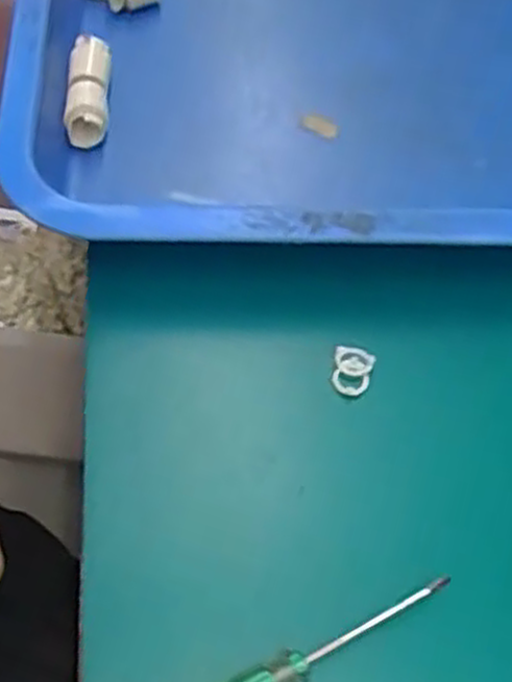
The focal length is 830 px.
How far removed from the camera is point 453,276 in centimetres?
38.8

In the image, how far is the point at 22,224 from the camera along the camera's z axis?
1263 millimetres

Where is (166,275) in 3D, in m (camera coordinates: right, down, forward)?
(-0.042, -0.030, 0.387)

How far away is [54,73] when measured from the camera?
0.410 m

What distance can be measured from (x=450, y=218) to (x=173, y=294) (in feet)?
0.412

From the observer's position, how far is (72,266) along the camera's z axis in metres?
1.151

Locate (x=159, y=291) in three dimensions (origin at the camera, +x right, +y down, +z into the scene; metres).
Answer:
(-0.046, -0.023, 0.388)

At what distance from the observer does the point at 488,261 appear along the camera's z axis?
0.390 metres

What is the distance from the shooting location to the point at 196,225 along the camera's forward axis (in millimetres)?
349

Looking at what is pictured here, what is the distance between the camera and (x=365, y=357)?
35.7cm

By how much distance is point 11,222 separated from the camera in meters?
1.258

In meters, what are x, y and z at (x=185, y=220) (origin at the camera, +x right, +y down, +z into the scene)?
(-0.030, -0.050, 0.350)

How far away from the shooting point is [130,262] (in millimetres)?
381
